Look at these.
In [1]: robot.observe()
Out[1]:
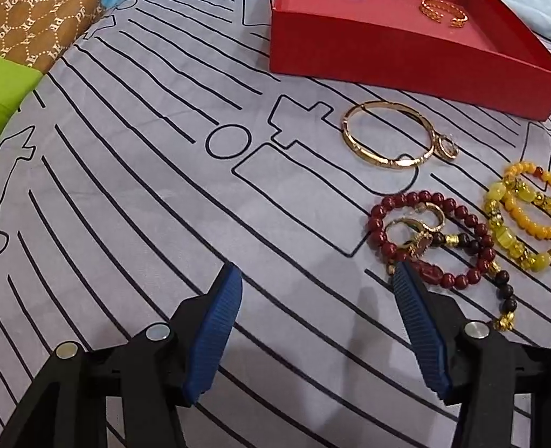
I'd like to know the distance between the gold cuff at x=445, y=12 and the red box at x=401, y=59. approximately 21.7 centimeters
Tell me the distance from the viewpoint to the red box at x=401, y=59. approximately 18.6 centimeters
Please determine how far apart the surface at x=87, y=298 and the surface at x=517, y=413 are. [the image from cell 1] approximately 20.9 centimeters
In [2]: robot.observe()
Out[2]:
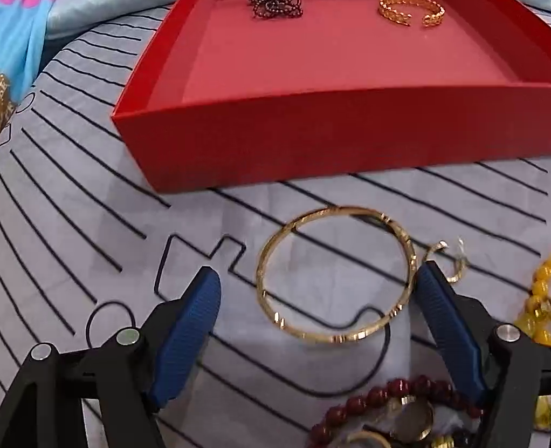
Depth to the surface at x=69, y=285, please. approximately 13.3 centimeters
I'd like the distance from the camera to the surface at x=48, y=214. approximately 15.5 centimeters
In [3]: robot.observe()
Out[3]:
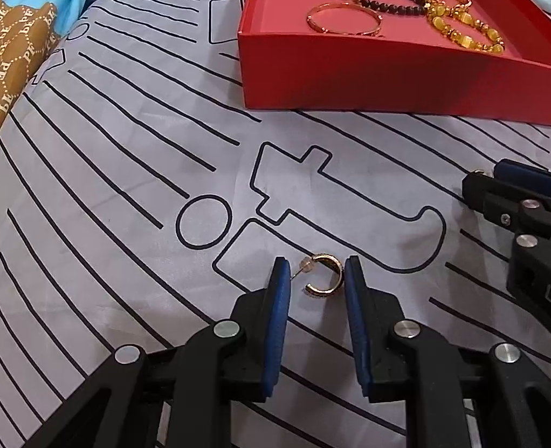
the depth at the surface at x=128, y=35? approximately 21.4 centimeters
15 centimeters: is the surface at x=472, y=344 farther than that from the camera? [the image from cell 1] no
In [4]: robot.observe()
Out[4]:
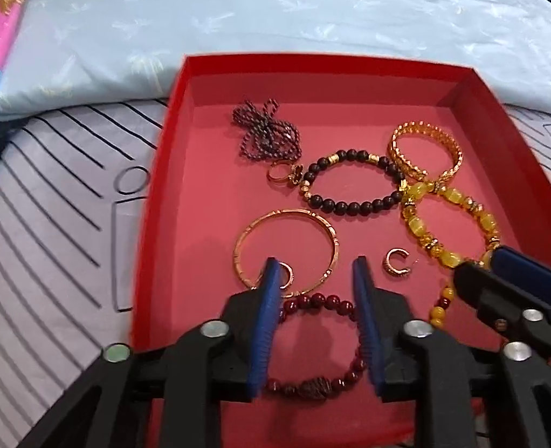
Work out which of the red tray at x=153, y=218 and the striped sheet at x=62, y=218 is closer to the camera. the red tray
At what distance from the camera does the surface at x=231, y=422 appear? approximately 14.3 centimeters
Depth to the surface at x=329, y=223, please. approximately 20.2 centimeters
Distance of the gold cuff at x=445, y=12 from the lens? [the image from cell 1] approximately 29.9 centimeters
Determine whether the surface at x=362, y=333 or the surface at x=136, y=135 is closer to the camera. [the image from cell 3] the surface at x=362, y=333
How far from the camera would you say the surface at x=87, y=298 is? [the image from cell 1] approximately 13.4 centimeters
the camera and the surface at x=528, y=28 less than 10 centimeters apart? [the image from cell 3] no
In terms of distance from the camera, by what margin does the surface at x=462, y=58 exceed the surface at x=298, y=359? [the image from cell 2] approximately 7.7 centimeters
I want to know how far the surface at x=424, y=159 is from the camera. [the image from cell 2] approximately 13.7 centimeters
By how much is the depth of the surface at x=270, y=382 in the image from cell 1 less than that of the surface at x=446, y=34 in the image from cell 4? 15.6 centimeters
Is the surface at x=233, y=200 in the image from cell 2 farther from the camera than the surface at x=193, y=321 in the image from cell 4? no
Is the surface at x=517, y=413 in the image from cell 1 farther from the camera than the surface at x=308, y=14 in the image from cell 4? no
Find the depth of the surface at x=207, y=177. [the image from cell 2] approximately 14.3 centimeters
